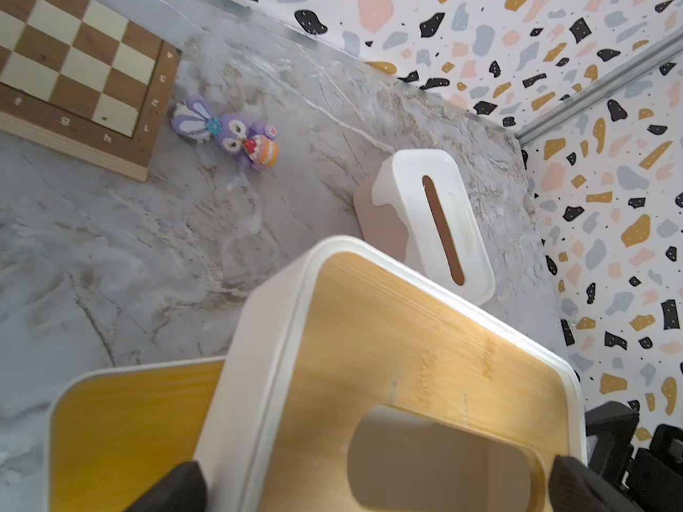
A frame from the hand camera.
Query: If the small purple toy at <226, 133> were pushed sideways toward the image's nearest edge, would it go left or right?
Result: left
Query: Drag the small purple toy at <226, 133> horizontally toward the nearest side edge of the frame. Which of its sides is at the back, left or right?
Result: right
